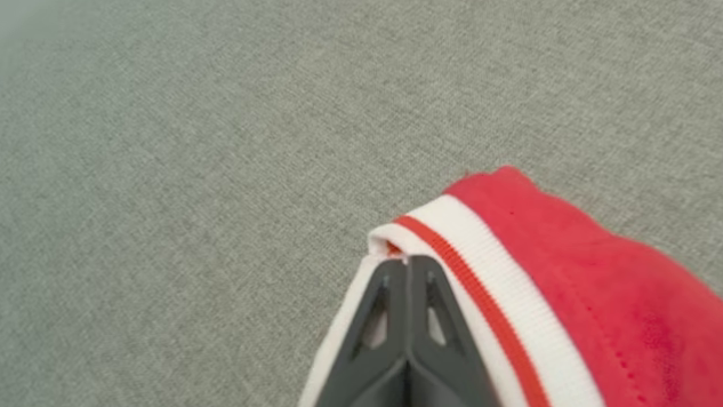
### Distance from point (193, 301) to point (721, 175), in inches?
I'd say 5.9 in.

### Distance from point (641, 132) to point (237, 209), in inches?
I'd say 5.0 in.

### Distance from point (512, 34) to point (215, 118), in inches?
I'd say 4.6 in.

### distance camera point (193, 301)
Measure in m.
That's 0.172 m.

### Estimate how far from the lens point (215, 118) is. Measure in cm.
It's 22.7 cm away.

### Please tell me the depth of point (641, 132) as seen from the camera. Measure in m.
Somewhere near 0.155 m.

